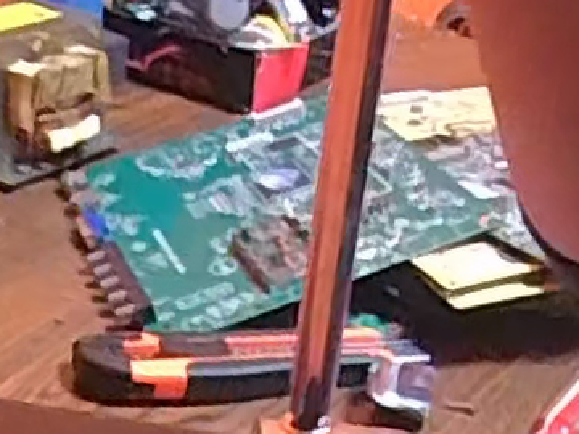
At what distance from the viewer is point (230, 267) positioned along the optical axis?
22.89 inches

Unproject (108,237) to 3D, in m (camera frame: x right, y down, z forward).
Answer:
(-0.096, 0.011, 0.616)

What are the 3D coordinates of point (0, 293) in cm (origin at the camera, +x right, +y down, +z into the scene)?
(-14.3, 3.8, 57.3)

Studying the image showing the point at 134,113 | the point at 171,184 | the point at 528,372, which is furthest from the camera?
the point at 134,113

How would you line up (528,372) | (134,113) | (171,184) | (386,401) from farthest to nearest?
(134,113)
(171,184)
(528,372)
(386,401)

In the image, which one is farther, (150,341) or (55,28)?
(55,28)

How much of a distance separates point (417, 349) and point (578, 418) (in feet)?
0.30

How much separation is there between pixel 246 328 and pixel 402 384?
77 millimetres

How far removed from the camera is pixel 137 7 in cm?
85.4

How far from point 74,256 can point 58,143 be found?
95 millimetres

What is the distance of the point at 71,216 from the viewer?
64.6 centimetres

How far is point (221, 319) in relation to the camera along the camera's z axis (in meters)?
0.55

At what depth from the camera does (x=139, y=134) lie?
2.581 feet

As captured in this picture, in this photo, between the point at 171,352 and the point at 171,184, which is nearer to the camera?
the point at 171,352

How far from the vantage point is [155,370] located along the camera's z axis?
19.55 inches

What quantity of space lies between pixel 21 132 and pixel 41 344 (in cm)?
17.8

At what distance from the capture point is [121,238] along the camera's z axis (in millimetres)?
615

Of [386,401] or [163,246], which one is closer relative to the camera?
[386,401]

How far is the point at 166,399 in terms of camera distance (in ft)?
1.62

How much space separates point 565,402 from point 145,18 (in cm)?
48.7

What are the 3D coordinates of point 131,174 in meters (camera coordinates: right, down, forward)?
(-0.092, -0.024, 0.675)

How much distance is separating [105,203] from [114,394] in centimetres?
18.0

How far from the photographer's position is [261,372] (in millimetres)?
507
